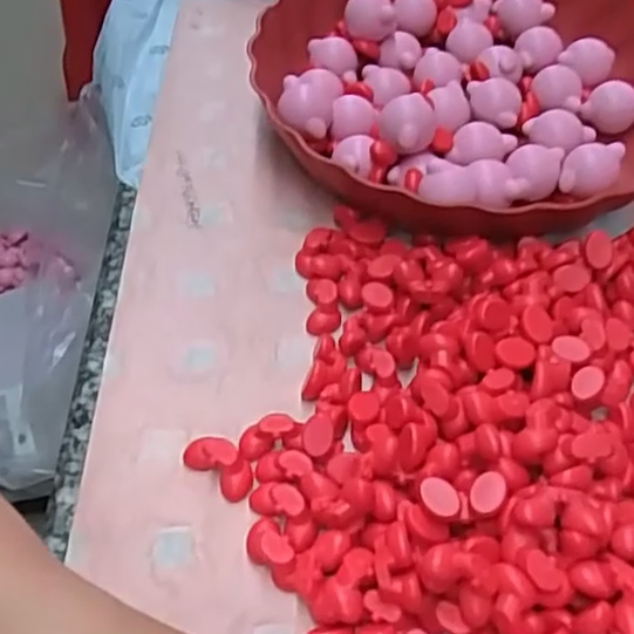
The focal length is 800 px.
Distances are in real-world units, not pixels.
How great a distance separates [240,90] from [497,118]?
15.1 cm

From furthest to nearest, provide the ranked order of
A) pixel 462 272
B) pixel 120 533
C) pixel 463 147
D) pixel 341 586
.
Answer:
pixel 463 147 > pixel 462 272 > pixel 120 533 > pixel 341 586

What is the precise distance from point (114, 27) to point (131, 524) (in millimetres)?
344

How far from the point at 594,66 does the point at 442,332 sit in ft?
0.739

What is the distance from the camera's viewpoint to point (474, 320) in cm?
33.1

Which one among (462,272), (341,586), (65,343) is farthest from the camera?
(65,343)

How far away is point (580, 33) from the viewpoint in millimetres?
471

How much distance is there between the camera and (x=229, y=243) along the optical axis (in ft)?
1.315

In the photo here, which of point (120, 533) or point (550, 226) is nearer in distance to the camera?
point (120, 533)

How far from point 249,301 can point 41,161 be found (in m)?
0.907

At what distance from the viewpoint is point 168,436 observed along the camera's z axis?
0.337 meters

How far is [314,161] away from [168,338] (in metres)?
0.106

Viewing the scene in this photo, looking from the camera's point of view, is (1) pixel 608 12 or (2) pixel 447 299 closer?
(2) pixel 447 299

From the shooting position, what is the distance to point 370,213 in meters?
0.399

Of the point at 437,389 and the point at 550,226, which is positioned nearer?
the point at 437,389

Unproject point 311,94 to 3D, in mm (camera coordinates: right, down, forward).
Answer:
(-3, -116, 414)

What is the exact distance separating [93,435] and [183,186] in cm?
15.1

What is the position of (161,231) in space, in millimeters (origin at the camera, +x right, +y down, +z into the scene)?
(-79, -43, 405)

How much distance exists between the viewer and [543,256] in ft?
1.187

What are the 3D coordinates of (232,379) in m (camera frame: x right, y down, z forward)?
(-0.038, 0.028, 0.356)

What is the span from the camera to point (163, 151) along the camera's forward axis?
450 mm

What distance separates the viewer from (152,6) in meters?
0.529

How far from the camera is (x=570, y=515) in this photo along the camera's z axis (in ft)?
0.907
